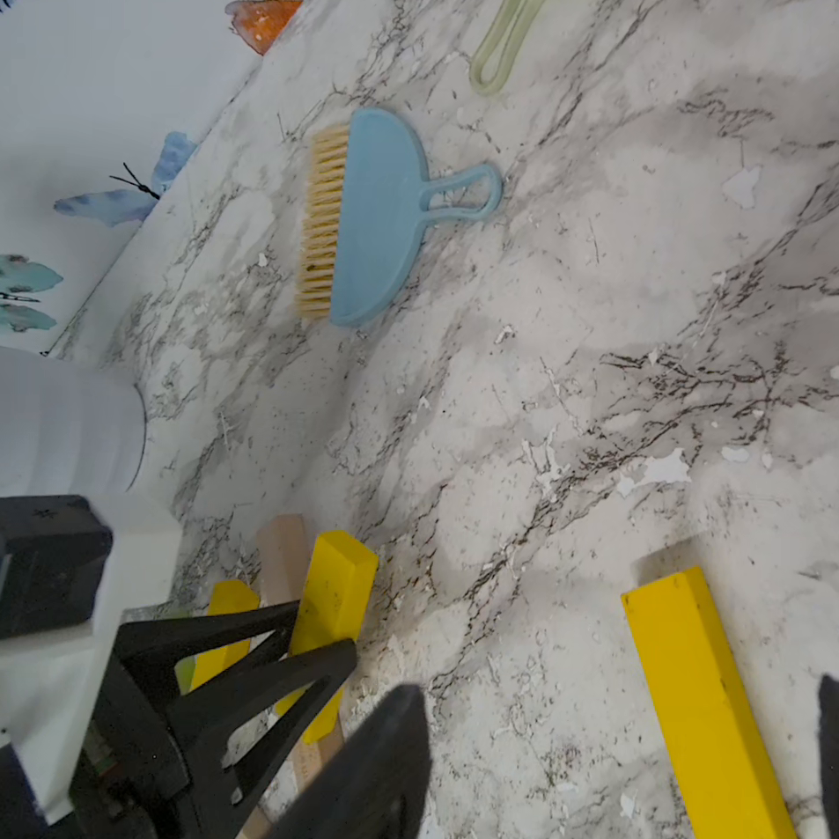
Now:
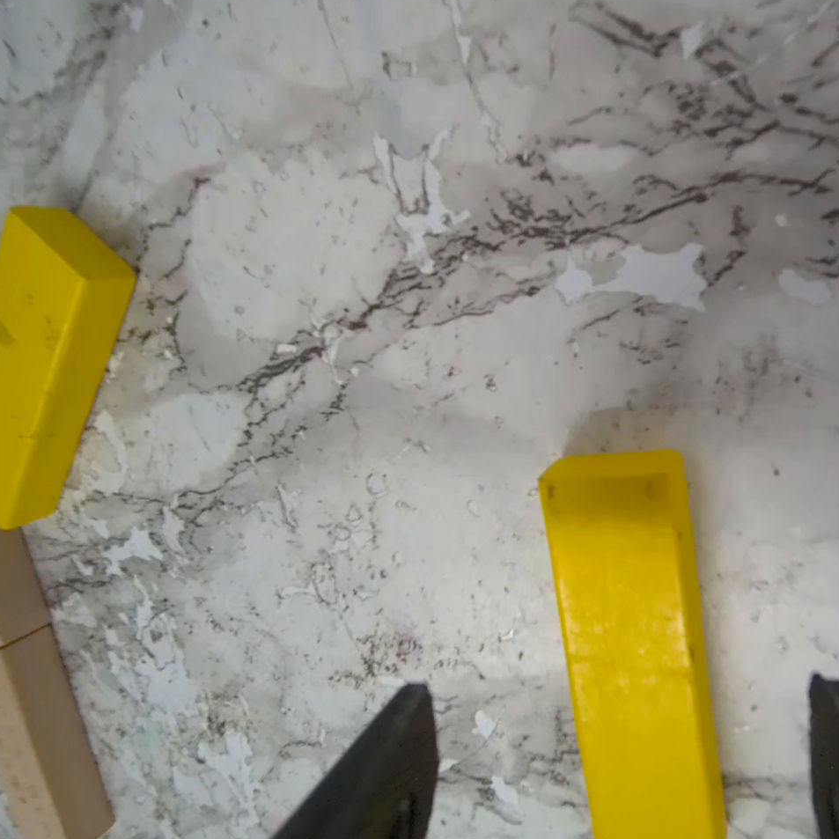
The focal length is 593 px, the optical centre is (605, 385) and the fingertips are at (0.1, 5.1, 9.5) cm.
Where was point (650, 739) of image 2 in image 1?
[719, 765]
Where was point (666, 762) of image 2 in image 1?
[729, 777]
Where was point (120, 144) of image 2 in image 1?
[405, 479]
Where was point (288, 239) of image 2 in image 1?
[485, 504]
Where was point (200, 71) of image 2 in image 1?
[441, 434]
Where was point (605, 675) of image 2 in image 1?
[682, 723]
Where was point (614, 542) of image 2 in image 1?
[669, 629]
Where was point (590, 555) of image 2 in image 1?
[657, 641]
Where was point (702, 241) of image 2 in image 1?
[681, 445]
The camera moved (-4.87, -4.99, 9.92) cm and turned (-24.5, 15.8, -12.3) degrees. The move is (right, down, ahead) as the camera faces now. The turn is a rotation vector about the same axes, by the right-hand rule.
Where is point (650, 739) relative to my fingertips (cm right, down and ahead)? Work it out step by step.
Same point in image 1: (719, 765)
Lens distortion: small
Without the rotation = (719, 765) rotated by (24.5, -15.8, 12.3) degrees = (502, 467)
Disparity in y = 467 - 739 = -272 px
Pixels from centre = 467 - 385 = 82 px
Depth = (focal length * move down - pixels from centre * move ahead) / disparity = (593 * (-4.99) - 82 * 9.92) / (-272) = (-2959.07 - 813.44) / (-272) = -3772.51 / (-272) = 13.9 cm
Right of the camera ≈ 1.0 cm
Down from the camera ≈ 7.8 cm
Offset = (right, down, depth) - fingertips = (1.0, 7.8, 13.9) - (0.1, 5.1, 9.5) = (0.9, 2.7, 4.4) cm
Between the fingers? no
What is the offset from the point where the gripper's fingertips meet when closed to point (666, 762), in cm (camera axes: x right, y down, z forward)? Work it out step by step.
Same point in image 1: (729, 777)
Lens distortion: small
Without the rotation = (729, 777) rotated by (24.5, -15.8, 12.3) degrees = (508, 476)
Disparity in y = 476 - 762 = -286 px
Pixels from centre = 476 - 385 = 91 px
Depth = (focal length * move down - pixels from centre * move ahead) / disparity = (593 * (-4.99) - 91 * 9.92) / (-286) = (-2959.07 - 902.72) / (-286) = -3861.79 / (-286) = 13.5 cm
Right of the camera ≈ 1.4 cm
Down from the camera ≈ 8.0 cm
Offset = (right, down, depth) - fingertips = (1.4, 8.0, 13.5) - (0.1, 5.1, 9.5) = (1.3, 2.9, 4.0) cm
Between the fingers? no
